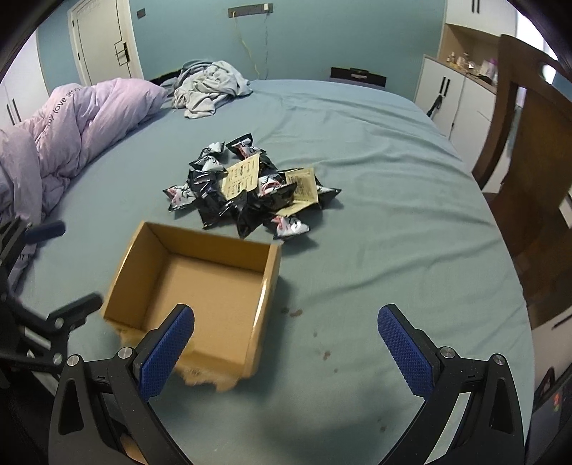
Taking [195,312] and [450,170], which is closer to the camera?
[195,312]

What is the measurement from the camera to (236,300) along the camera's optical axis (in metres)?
0.26

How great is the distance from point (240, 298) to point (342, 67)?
1.76m

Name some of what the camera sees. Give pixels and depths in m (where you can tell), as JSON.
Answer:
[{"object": "wooden chair", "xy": [529, 150]}, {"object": "lilac duvet", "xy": [64, 122]}, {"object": "crumpled grey garment", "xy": [207, 88], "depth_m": 0.558}]

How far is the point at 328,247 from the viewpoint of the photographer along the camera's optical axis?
0.980 feet

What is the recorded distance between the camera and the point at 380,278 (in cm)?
27.1

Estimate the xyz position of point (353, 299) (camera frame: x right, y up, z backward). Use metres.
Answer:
(0.083, -0.070, -0.257)

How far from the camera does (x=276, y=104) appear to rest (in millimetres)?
571

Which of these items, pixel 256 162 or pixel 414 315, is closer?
pixel 414 315

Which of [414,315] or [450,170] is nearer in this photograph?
[414,315]

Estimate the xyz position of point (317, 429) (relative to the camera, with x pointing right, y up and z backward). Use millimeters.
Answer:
(35, -206, -176)

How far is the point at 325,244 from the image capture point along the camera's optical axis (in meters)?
0.30

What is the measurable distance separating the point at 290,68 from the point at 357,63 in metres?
0.52

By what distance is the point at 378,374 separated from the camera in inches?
8.12

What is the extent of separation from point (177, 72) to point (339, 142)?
5.748 ft

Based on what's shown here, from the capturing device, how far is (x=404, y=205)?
339 millimetres

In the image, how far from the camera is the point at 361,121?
1.671 feet

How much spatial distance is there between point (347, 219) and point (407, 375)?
0.27m
